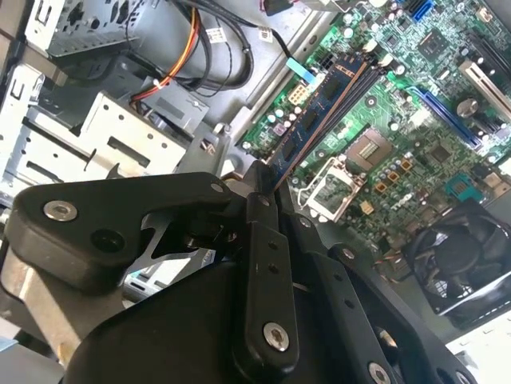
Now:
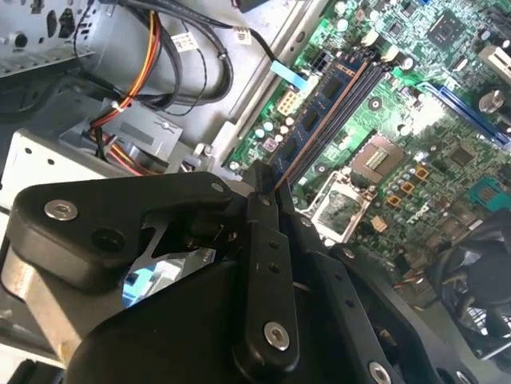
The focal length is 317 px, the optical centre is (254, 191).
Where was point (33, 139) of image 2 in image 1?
[111, 99]
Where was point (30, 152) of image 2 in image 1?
[107, 108]
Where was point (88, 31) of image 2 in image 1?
[135, 19]
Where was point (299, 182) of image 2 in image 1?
[301, 165]
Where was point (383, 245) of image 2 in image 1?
[369, 227]
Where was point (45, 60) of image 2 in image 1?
[106, 40]
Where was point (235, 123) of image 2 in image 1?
[250, 108]
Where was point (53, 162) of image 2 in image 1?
[122, 118]
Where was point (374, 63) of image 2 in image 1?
[372, 67]
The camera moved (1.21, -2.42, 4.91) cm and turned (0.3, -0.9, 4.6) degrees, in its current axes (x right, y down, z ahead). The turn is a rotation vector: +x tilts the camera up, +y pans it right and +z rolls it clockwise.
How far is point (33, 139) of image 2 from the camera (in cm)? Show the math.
Match in image 1: (111, 99)
Lens distortion: small
Without the rotation = (111, 99) rotated by (-0.3, 0.9, -4.6) degrees = (110, 113)
Disparity in x = 110 - 33 = 77 px
Pixels from centre = 110 - 254 = -144 px
Depth = (focal length · move right - pixels from centre · move ahead) / disparity = (317 · 1.21 - (-144) · 4.91) / 77 = (383.57 - (-707.04)) / 77 = 1090.61 / 77 = 14.2 cm
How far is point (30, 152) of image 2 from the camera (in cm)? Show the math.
Match in image 1: (107, 108)
Lens distortion: small
Without the rotation = (107, 108) rotated by (-0.3, 0.9, -4.6) degrees = (107, 122)
Disparity in x = 107 - 30 = 77 px
Pixels from centre = 107 - 254 = -147 px
Depth = (focal length · move right - pixels from centre · move ahead) / disparity = (317 · 1.21 - (-147) · 4.91) / 77 = (383.57 - (-721.77)) / 77 = 1105.34 / 77 = 14.4 cm
